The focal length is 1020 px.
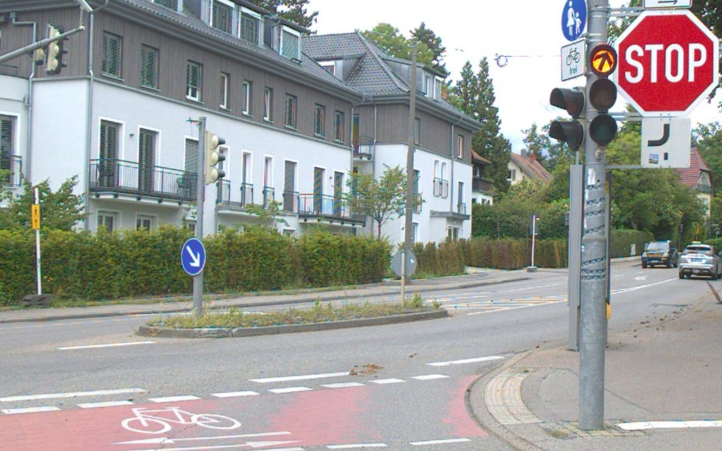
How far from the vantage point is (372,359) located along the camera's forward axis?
1379cm

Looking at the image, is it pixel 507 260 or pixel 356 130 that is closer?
pixel 507 260

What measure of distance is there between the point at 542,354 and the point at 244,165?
32104 mm

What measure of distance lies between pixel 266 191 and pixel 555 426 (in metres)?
38.4

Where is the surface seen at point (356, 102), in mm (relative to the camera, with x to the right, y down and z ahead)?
(-226, -6207, 54179)

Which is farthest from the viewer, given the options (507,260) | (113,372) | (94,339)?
(507,260)

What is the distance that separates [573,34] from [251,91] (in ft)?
122

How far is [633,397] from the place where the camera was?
10.5 meters

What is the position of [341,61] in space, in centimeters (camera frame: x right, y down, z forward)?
(-117, -950, 6220)

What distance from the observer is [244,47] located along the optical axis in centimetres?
4492

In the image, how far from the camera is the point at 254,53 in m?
44.2

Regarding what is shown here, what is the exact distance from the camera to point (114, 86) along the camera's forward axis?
1453 inches

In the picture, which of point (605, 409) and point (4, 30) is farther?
point (4, 30)

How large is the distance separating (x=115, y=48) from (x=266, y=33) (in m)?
12.6

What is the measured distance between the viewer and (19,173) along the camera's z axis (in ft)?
120

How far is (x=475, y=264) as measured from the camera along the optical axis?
5706cm

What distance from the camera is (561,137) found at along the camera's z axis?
8913 millimetres

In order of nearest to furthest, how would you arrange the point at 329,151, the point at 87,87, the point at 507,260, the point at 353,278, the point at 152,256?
the point at 152,256 → the point at 87,87 → the point at 353,278 → the point at 329,151 → the point at 507,260

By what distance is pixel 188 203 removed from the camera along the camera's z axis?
129 ft

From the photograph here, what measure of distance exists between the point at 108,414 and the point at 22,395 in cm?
159

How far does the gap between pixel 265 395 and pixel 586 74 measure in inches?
177

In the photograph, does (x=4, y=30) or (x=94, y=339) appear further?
(x=4, y=30)

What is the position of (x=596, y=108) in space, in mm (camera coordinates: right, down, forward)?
(2062, -980, 8809)
